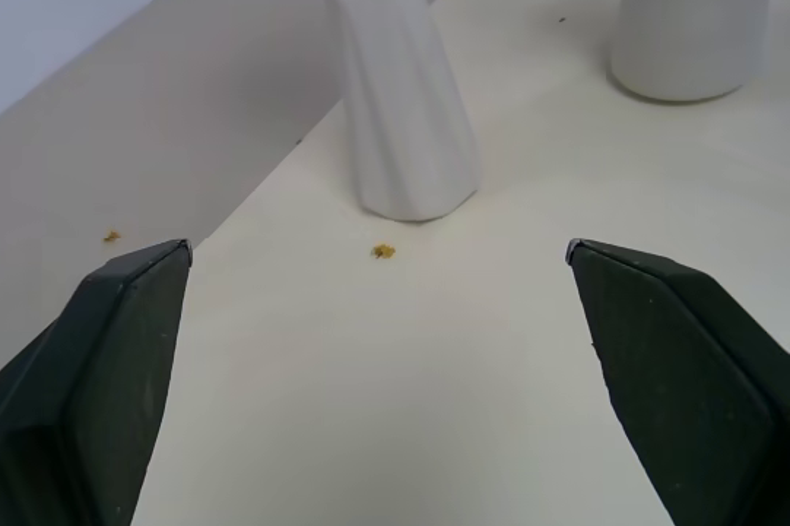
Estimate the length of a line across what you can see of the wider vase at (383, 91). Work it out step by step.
Real size ≈ 6.0 cm
Edges: (344, 97), (455, 81)
Size in pixels = sqrt((455 - 344)^2 + (97 - 81)^2) = 112 px
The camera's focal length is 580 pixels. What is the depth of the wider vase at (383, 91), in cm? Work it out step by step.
Depth = focal length * real size / size in pixels = 580 * 6.0 / 112 = 31.1 cm
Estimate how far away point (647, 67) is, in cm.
34.4
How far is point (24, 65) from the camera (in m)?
0.643
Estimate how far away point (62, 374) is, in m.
0.062
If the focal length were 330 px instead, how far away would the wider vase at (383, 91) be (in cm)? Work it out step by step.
Depth = focal length * real size / size in pixels = 330 * 6.0 / 112 = 17.7 cm
